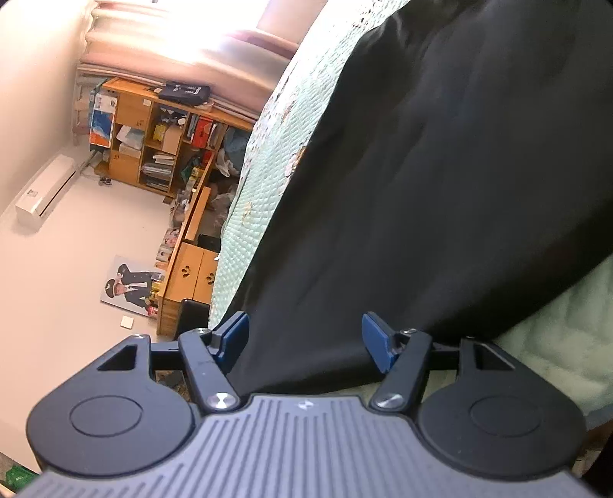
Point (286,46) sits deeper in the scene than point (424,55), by 5.8 feet.
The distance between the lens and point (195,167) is 7.6 feet.
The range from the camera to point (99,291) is 5.6 feet.
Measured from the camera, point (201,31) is 5.8 feet away.
